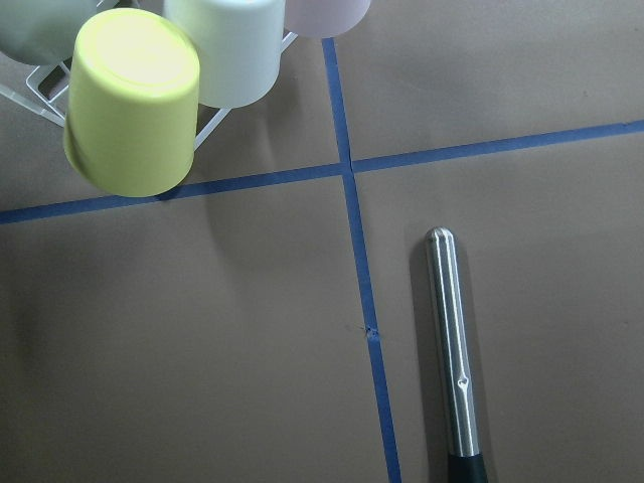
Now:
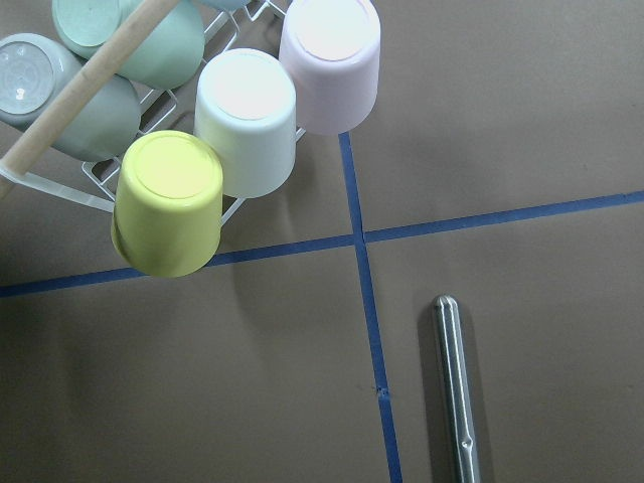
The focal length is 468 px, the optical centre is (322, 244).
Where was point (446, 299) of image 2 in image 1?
[441, 231]
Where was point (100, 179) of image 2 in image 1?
[47, 97]
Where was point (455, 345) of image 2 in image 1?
[450, 280]
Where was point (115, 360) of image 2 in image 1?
[71, 304]
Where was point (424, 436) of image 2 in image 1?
[416, 378]
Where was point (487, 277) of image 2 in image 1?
[483, 209]
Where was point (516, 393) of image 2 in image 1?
[512, 331]
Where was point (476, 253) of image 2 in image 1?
[472, 184]
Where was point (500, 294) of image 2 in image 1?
[497, 227]
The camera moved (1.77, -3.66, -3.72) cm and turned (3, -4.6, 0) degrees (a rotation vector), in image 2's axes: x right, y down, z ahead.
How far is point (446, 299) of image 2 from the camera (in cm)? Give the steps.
In image 1: (441, 231)
Lens distortion: small
Corrected for the turn = (441, 231) rotated by (-3, 4.6, 0) degrees = (482, 256)
Parallax in y = 256 − 299 = -43 px
Pixels from centre = 256 − 244 = 12 px
Depth = (focal length × move down − pixels from centre × move ahead) / parallax = (468 × (-3.66) − 12 × (-3.72)) / (-43) = (-1712.88 − (-44.64)) / (-43) = -1668.24 / (-43) = 38.8 cm
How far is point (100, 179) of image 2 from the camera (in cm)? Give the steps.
In image 1: (47, 97)
Lens distortion: small
Corrected for the turn = (47, 97) rotated by (-3, 4.6, 0) degrees = (99, 129)
Parallax in y = 129 − 179 = -50 px
Pixels from centre = 129 − 244 = -115 px
Depth = (focal length × move down − pixels from centre × move ahead) / parallax = (468 × (-3.66) − (-115) × (-3.72)) / (-50) = (-1712.88 − 427.8) / (-50) = -2140.68 / (-50) = 42.8 cm
